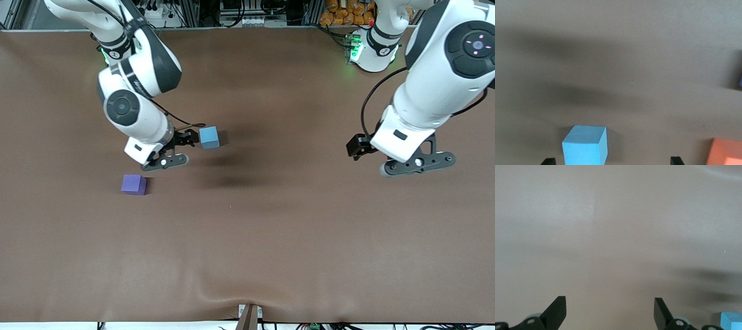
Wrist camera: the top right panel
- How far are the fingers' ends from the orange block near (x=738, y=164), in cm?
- approx. 22.3cm
